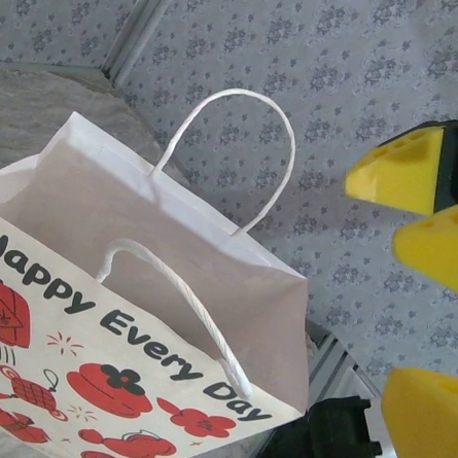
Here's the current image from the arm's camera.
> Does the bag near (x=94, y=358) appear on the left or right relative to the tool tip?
Left, as far as I can tell.
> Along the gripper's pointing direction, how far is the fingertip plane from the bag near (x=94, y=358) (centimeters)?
Roughly 11.4cm ahead of the tips.
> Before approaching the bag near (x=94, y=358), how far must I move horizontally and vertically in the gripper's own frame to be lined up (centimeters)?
Shift 5.1cm left and 9.5cm down.
